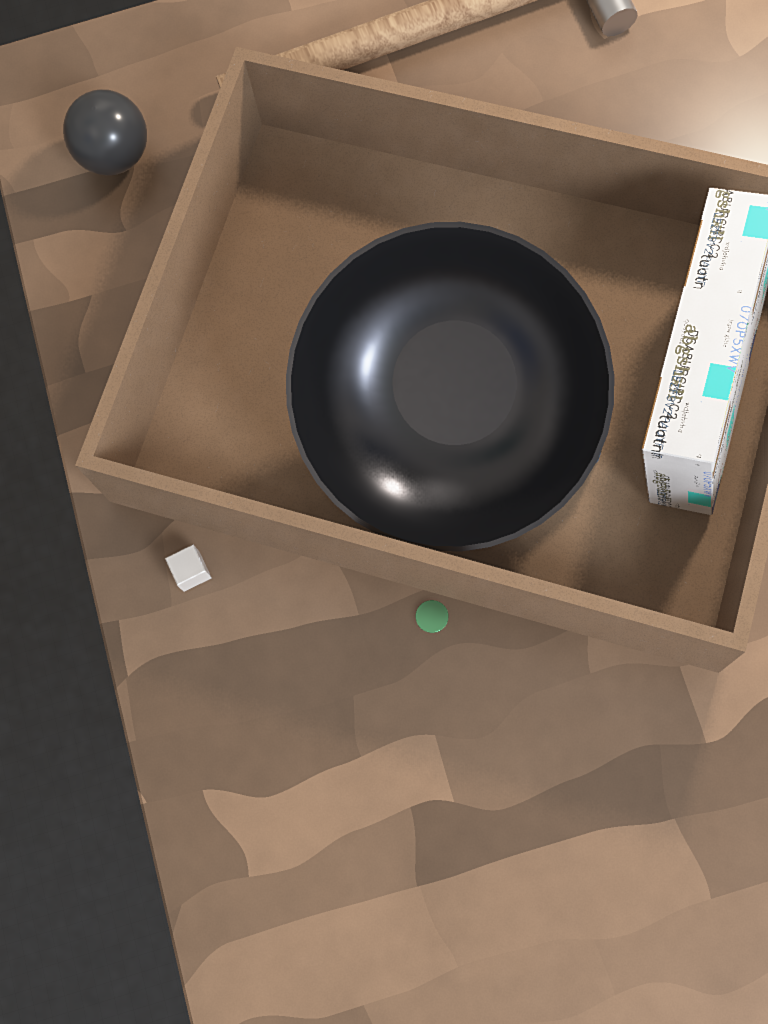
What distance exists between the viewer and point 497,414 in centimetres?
75.5

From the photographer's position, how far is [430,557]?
704 mm

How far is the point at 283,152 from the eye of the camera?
867mm

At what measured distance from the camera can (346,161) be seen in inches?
33.91

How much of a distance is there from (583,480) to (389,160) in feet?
0.974

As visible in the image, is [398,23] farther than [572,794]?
Yes

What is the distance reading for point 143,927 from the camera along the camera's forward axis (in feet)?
4.789

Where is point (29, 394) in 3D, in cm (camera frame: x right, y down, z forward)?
(-47.8, -15.8, 166.2)

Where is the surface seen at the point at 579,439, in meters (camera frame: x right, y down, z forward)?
(0.115, -0.042, 0.723)

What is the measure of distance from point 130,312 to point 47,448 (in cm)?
84.3

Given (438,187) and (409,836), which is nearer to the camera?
(409,836)

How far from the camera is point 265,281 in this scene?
2.754 feet

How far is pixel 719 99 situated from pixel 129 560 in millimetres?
513

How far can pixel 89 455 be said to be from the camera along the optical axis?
2.410ft

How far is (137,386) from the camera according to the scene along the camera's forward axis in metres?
0.774

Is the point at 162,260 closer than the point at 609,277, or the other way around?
the point at 162,260

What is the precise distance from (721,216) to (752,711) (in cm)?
29.6
